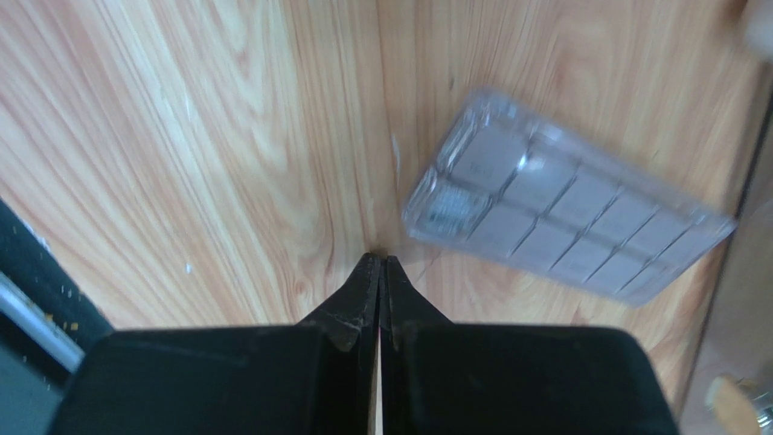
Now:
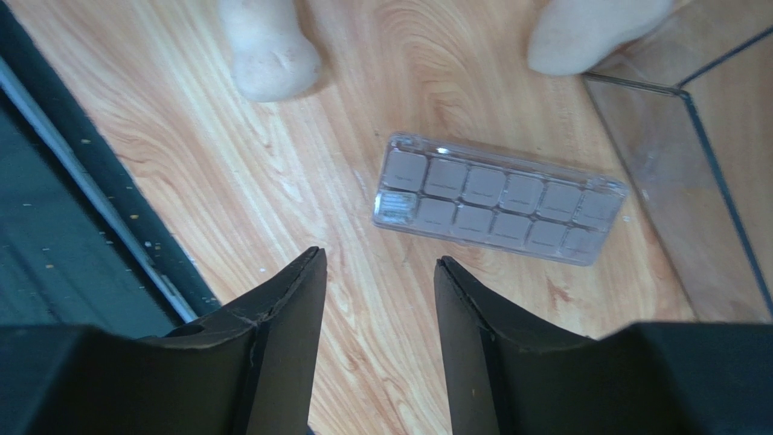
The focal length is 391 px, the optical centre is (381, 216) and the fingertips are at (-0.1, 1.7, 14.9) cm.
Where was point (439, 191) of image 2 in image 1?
[522, 199]
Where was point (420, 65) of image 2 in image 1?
out of view
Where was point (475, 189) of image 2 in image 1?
[569, 204]
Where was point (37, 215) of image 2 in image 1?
out of view
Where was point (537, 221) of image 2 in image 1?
[616, 255]
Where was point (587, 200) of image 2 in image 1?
[684, 238]
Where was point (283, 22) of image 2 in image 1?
out of view
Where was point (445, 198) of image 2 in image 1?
[526, 210]
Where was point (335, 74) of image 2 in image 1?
out of view
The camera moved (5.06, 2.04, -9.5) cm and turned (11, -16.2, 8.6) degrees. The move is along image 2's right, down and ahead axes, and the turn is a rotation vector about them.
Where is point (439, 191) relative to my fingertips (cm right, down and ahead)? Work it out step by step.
Match in image 1: (522, 199)
Lens distortion: small
Without the rotation = (522, 199) rotated by (-11, 16.2, -8.6) degrees = (667, 244)
Shift in x = 667 - 439 = 228 px
Pixels from centre = 667 - 381 = 286 px
Depth = (focal length · move right - pixels from centre · move ahead) / shift = (391 · 5.06 - 286 · (-9.5)) / 228 = (1978.46 - (-2717)) / 228 = 4695.46 / 228 = 20.6 cm
Right of the camera = (x - centre x) · depth / focal length = (439 - 381) · 20.6 / 391 = 3.1 cm
Down from the camera = (y - centre y) · depth / focal length = (191 - 216) · 20.6 / 391 = -1.3 cm
Offset = (right, down, depth) - fingertips = (3.1, -1.3, 20.6) - (-0.1, 1.7, 14.9) = (3.2, -3.0, 5.7) cm
Between the fingers? no
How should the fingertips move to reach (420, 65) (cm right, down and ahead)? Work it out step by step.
Match in image 1: out of view, so can't triangulate
Depth by eye ≈ 19.1 cm
Right of the camera = (x - centre x) · depth / focal length = (420 - 381) · 19.1 / 391 = 1.9 cm
Down from the camera = (y - centre y) · depth / focal length = (65 - 216) · 19.1 / 391 = -7.4 cm
Offset = (right, down, depth) - fingertips = (1.9, -7.4, 19.1) - (-0.1, 1.7, 14.9) = (2.0, -9.1, 4.2) cm
Between the fingers? no
